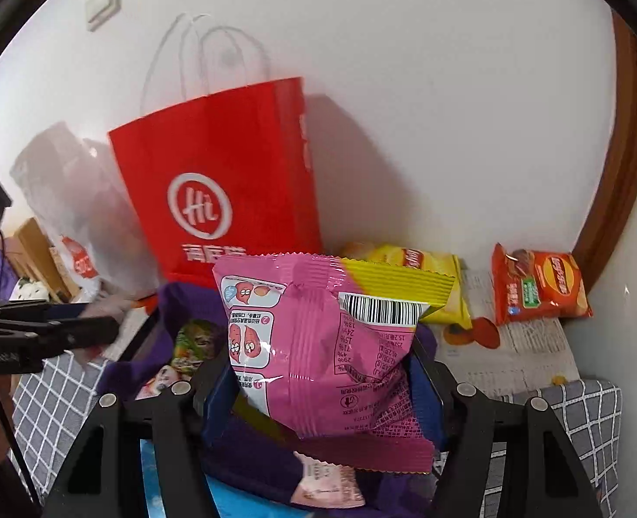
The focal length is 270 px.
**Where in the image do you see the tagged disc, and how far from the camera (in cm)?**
not found

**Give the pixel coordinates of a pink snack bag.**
(319, 353)

